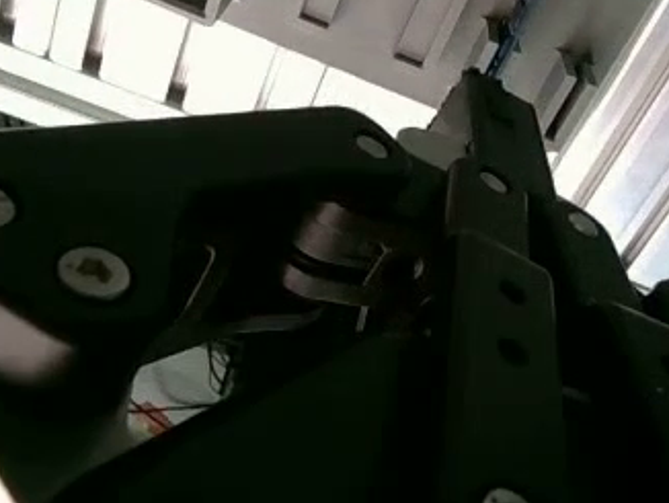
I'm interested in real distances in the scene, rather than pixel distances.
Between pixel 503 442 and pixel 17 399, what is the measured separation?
44 mm

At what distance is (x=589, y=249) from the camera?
4.79 inches

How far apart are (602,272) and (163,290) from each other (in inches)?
2.63

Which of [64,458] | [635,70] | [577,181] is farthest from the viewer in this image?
[577,181]

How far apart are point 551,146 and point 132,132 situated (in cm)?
27.6

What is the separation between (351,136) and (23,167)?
0.148 feet

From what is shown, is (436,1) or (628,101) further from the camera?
(628,101)

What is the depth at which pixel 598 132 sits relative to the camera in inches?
14.49

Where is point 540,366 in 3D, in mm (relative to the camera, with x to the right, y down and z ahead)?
(22, 12, 87)

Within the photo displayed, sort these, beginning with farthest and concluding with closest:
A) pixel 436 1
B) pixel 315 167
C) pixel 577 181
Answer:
1. pixel 577 181
2. pixel 436 1
3. pixel 315 167

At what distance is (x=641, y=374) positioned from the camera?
0.301 ft

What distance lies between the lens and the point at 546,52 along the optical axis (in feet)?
1.116

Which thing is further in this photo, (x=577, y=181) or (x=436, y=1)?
(x=577, y=181)

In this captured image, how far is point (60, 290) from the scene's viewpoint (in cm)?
7.6

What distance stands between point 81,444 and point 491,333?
0.138ft

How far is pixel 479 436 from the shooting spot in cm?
7.5

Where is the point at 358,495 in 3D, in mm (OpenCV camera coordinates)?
(2, 21, 73)

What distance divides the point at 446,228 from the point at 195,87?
0.965 ft

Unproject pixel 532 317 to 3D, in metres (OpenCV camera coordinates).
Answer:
(0.023, 0.008, 0.094)

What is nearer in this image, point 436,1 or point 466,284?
point 466,284

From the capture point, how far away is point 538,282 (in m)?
0.100

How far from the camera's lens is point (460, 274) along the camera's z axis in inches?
3.76

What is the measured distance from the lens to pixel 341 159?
0.110 meters
